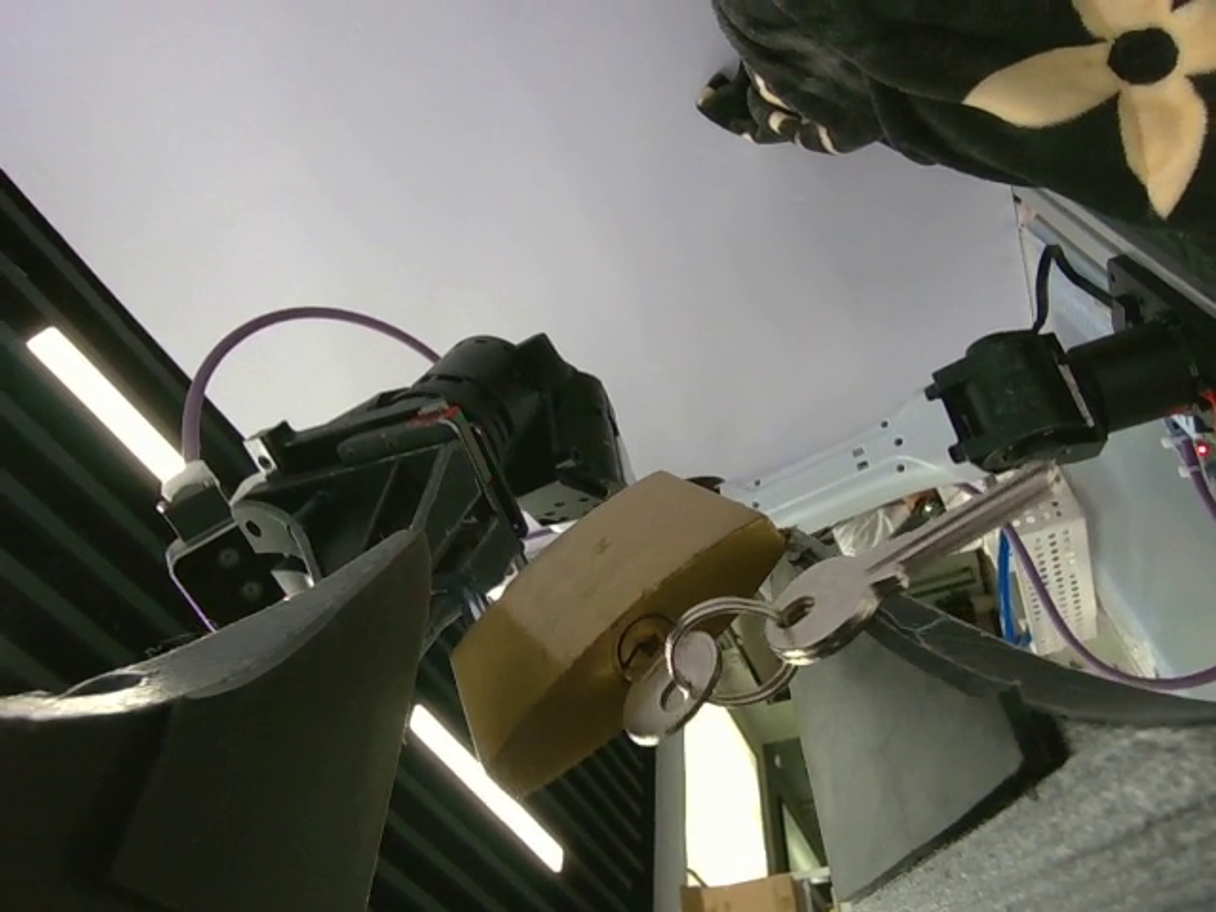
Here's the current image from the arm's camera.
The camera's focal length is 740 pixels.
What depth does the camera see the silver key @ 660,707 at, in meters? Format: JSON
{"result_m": 0.115}
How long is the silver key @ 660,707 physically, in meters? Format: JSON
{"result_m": 0.019}
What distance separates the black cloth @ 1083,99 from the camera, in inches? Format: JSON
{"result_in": 14.8}
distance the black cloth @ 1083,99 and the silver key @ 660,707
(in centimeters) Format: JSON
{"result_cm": 41.5}
